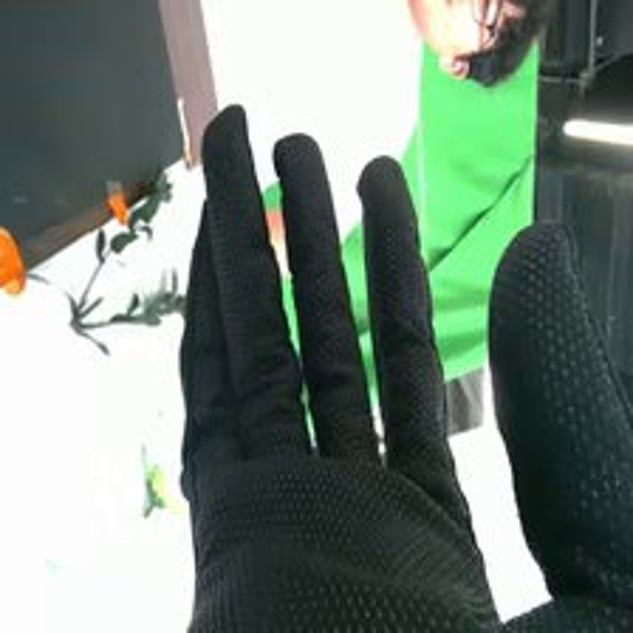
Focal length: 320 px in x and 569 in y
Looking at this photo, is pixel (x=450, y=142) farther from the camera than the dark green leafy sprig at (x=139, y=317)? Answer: Yes.
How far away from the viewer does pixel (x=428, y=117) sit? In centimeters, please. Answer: 119.4 cm.
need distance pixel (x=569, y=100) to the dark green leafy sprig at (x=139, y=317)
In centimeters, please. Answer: 213.7 cm.
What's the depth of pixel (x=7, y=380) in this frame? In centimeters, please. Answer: 13.9 cm.
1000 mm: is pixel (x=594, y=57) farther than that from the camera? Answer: Yes.
